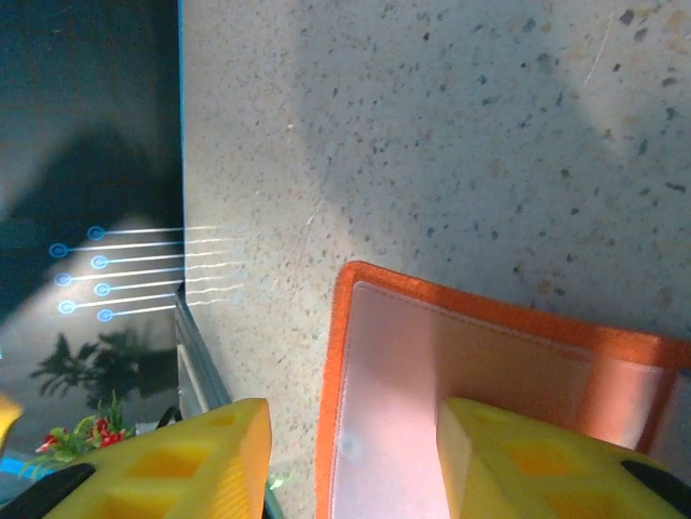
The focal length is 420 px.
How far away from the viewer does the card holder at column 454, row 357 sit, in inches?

About 3.5 in

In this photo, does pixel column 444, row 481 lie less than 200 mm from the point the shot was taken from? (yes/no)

Yes

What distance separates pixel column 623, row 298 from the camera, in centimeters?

About 8.4 cm

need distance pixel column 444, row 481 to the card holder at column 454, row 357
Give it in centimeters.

About 2.6 cm

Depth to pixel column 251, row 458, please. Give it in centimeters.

About 7.8 cm

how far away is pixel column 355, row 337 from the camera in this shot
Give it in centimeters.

About 10.6 cm

